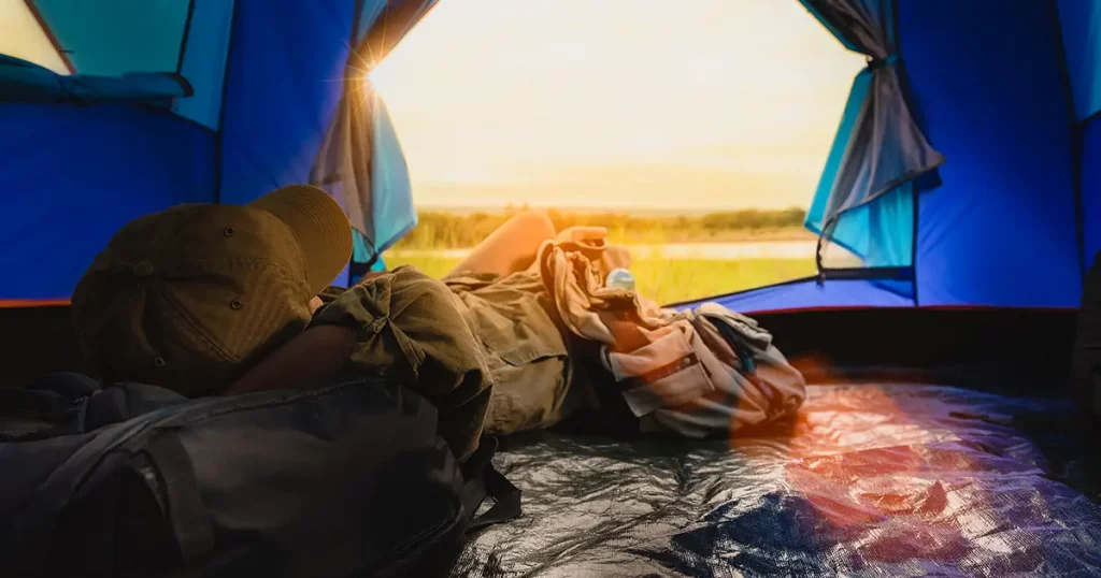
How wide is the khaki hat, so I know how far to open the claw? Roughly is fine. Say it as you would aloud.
sixteen centimetres
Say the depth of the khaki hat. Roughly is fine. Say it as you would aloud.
eighty centimetres
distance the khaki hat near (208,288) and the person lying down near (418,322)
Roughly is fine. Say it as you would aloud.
twenty centimetres
